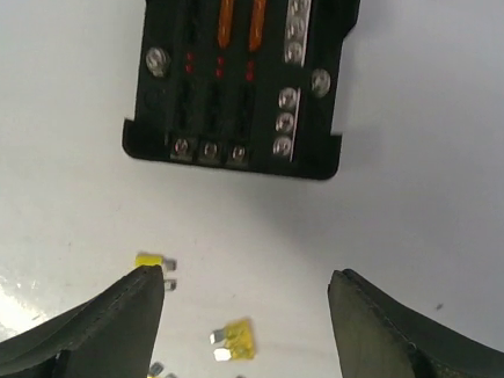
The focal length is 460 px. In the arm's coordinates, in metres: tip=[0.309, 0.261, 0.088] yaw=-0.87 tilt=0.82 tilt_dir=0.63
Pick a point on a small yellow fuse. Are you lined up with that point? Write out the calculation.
Small yellow fuse: at (236, 335)
Spot straight below the gripper: (232, 250)
Gap right in the picture ~ 0.002 m
Gap up in the picture ~ -0.042 m
Picture right, in the arm's axes = (cos(yaw), sin(yaw)) = (cos(-0.87), sin(-0.87)) = (0.645, -0.764)
Picture up, in the arm's axes = (-sin(yaw), cos(yaw)) = (0.764, 0.645)
Move = gap right * picture right + gap up * picture up = 0.002 * (0.645, -0.764) + (-0.042) * (0.764, 0.645) = (-0.031, -0.029) m
New position = tip + move = (0.309, 0.261) + (-0.031, -0.029) = (0.278, 0.232) m
Length of the move = sqrt((-0.031)**2 + (-0.029)**2) = 0.042 m
Lined up (within 0.02 m)? 0.042 >= 0.02, so no
